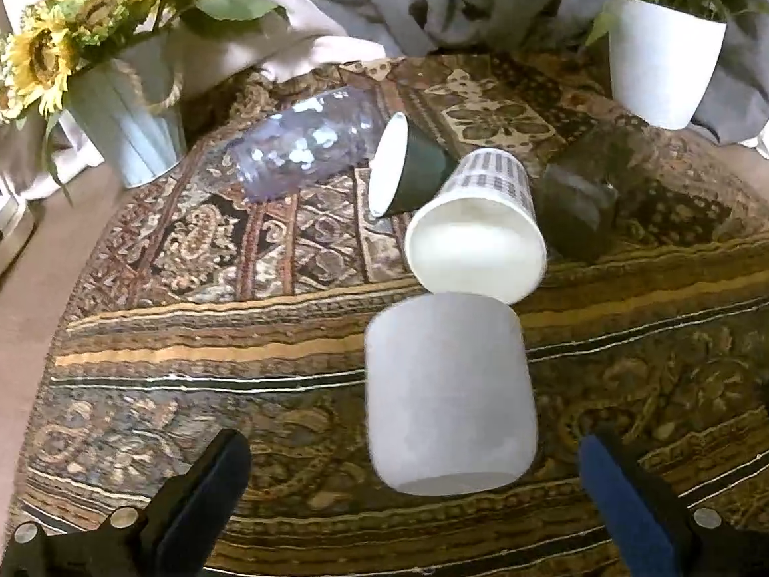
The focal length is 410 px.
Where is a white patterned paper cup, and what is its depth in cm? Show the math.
Pixel: (479, 228)
Opposite edges: (417, 212), (542, 233)
Size in the image = √((542 - 417)² + (233 - 212)²) = 127 px
Real size ≈ 6.3 cm
Distance = focal length · real size / size in the image = 410 · 6.3 / 127 = 20.3 cm
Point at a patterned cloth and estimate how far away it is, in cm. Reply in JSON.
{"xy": [299, 538], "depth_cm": 16.0}
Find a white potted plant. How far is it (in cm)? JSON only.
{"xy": [665, 45], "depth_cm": 28.9}
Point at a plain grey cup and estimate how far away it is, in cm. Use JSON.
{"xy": [450, 391], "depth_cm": 13.8}
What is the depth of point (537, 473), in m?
0.171
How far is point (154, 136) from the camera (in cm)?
35.6
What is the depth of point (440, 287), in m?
0.230
